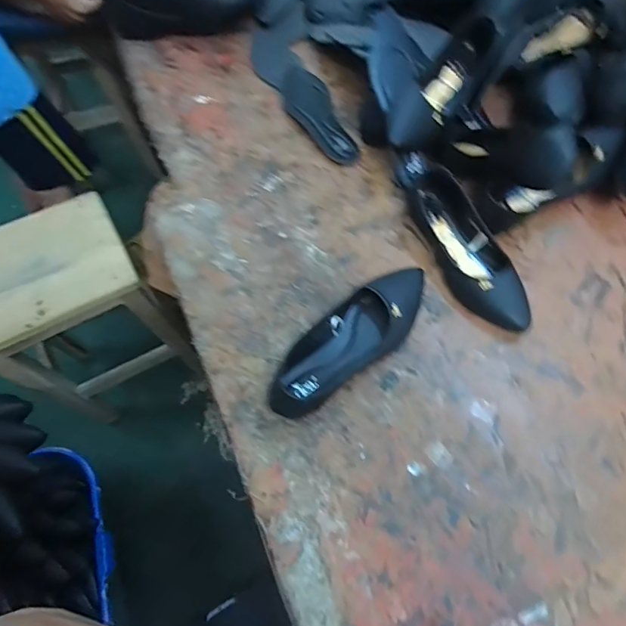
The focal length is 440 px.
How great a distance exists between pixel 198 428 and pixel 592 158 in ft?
3.67

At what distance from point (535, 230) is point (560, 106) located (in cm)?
15.6

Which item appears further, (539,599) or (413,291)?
(413,291)

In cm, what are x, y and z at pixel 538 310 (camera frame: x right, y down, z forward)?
(29.3, -0.2, 54.2)

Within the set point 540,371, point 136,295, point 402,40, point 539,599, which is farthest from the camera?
point 136,295

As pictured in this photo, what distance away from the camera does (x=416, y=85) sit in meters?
0.64

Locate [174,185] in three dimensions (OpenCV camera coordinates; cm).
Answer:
(-20.1, -18.6, 70.1)

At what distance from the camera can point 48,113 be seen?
99.1cm

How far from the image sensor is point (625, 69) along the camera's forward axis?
22.22 inches

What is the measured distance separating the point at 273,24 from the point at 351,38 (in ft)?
0.69

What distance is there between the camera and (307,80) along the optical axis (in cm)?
80.4

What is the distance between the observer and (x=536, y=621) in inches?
15.52

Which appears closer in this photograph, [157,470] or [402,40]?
[402,40]

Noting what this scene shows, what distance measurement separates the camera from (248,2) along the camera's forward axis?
33.89 inches

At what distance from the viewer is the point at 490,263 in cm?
55.6

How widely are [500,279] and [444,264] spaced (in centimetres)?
7.8

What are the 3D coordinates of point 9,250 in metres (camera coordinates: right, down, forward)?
(-0.567, -0.112, 0.920)

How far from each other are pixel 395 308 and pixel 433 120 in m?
0.28

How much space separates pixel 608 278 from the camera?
1.855ft

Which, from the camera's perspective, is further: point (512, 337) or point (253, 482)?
point (512, 337)

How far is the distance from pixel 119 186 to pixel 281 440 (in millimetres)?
1520

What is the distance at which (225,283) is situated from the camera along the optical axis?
59.0 cm

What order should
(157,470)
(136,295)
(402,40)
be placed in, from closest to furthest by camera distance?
(402,40)
(136,295)
(157,470)
